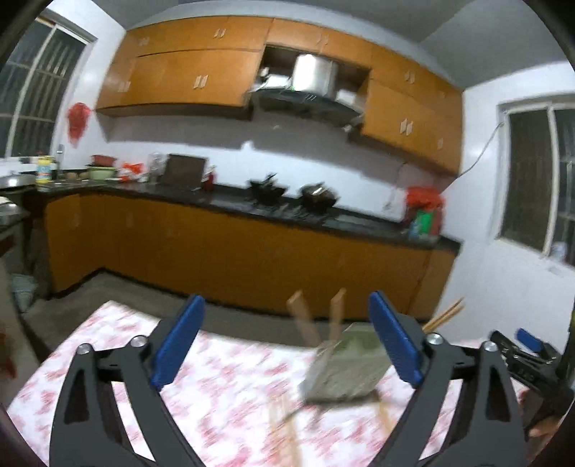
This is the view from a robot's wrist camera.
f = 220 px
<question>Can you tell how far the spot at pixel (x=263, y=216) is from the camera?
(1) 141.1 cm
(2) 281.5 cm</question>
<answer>1</answer>
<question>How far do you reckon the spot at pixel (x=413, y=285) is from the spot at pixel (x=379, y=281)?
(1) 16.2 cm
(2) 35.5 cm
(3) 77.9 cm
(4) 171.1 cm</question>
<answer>2</answer>
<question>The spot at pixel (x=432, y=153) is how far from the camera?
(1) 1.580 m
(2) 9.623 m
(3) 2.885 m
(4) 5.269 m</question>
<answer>1</answer>
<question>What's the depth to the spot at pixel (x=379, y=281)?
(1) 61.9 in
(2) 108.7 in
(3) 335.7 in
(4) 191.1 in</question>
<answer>1</answer>
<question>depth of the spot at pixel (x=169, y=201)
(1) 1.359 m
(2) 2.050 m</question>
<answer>1</answer>
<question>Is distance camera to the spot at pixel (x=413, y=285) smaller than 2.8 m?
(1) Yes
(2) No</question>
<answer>1</answer>
